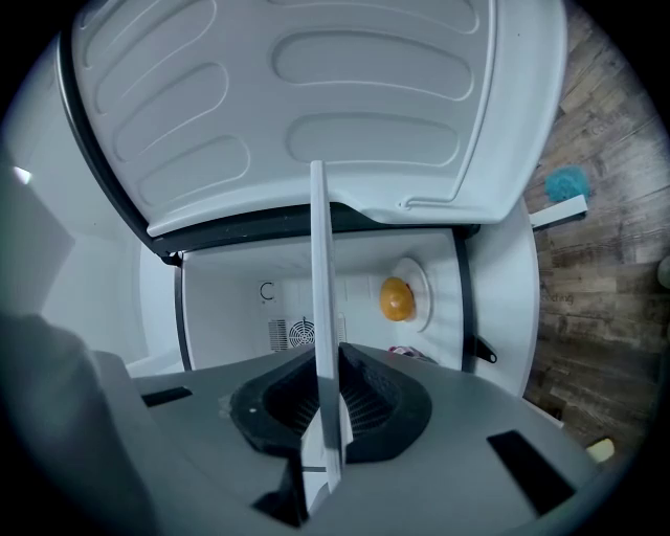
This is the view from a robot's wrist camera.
which is nearer, pixel <286, 363> or pixel <455, 361>
a. pixel <455, 361>
b. pixel <286, 363>
Answer: b
which is nearer, pixel <213, 160> or pixel <273, 322>
a. pixel <213, 160>
b. pixel <273, 322>
Answer: a
which is nearer, pixel <226, 208> or pixel <358, 293>
a. pixel <226, 208>
b. pixel <358, 293>
Answer: a
How far off is pixel <270, 322> from whoever took this picture?
a. 382 millimeters
b. 232 millimeters
Answer: a
Give an estimate of the distance between pixel <358, 293> and pixel <270, 322>.
a. 118 millimeters
b. 241 millimeters
Answer: b
Determine the distance from pixel <213, 160> to pixel <273, 322>.
a. 596 millimeters
b. 233 millimeters
c. 373 millimeters
Answer: c
